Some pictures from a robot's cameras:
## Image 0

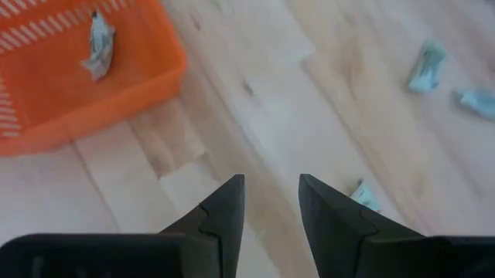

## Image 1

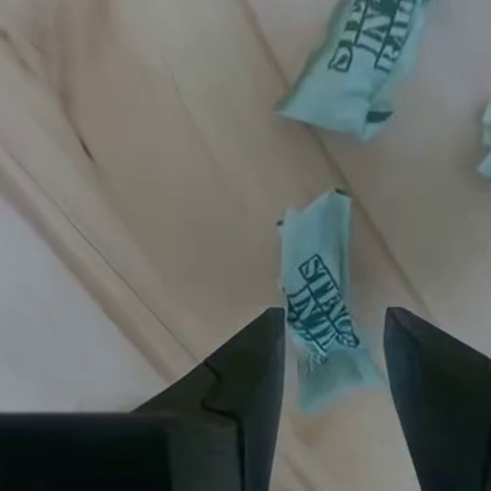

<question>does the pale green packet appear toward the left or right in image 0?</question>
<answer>right</answer>
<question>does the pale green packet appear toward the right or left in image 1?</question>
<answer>right</answer>
